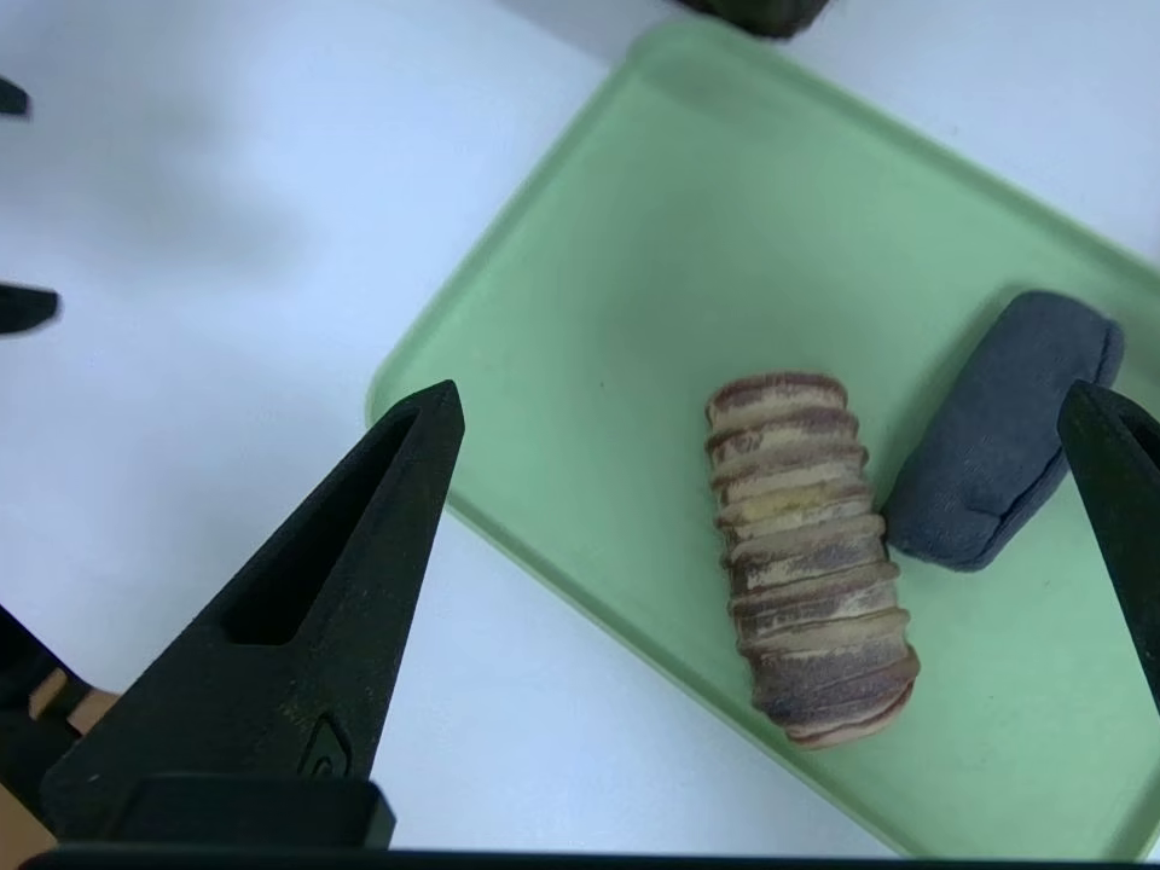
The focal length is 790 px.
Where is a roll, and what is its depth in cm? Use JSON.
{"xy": [804, 569], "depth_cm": 30.0}
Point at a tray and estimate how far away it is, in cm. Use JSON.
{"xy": [660, 242], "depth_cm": 37.8}
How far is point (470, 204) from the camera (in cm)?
39.7
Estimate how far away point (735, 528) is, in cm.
31.4
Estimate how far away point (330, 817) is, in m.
0.056
